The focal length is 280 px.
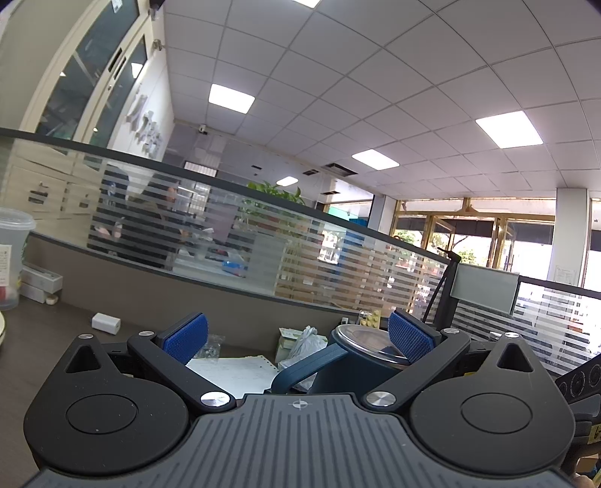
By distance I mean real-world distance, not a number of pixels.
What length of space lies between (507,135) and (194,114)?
13.599 feet

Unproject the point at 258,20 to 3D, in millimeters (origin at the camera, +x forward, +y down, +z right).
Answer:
(1586, -1772, -315)

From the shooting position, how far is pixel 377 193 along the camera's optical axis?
5198mm

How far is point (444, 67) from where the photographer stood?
5.216ft

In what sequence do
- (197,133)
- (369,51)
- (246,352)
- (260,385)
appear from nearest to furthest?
(260,385) < (246,352) < (369,51) < (197,133)

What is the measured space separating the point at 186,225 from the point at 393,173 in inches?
168.12

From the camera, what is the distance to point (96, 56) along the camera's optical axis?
57.3cm

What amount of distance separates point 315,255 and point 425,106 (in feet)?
7.814

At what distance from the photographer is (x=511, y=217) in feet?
10.884

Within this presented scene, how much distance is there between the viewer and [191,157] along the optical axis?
14.587ft

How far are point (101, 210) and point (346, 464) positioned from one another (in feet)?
1.982

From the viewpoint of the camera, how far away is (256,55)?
6.849ft

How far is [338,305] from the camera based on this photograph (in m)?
0.671

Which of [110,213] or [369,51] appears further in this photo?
[369,51]

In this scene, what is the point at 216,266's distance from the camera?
0.563m

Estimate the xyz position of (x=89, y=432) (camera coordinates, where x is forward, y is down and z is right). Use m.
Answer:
(0.039, 0.040, -0.046)

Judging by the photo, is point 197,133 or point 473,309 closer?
point 473,309

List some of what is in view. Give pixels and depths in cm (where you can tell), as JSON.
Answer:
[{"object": "striped glass partition", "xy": [225, 244]}, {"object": "dark blue mug", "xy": [357, 366], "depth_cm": 12.0}]
